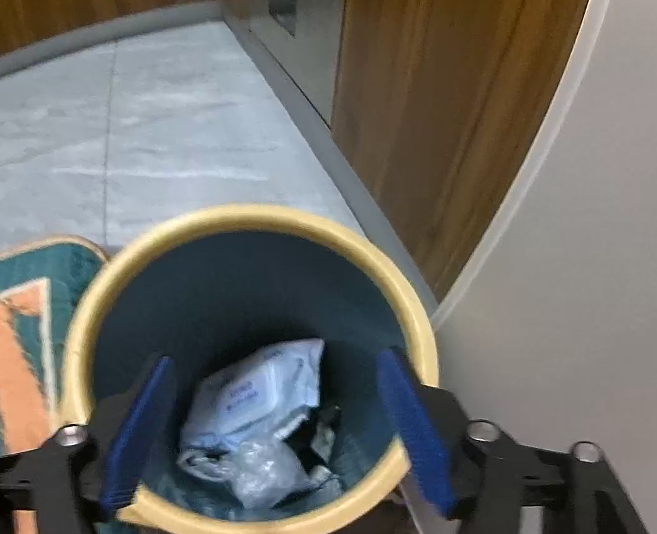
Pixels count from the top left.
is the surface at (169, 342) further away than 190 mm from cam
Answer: yes
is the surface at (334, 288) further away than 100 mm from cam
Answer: yes
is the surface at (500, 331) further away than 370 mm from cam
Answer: no
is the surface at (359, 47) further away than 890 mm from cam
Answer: no
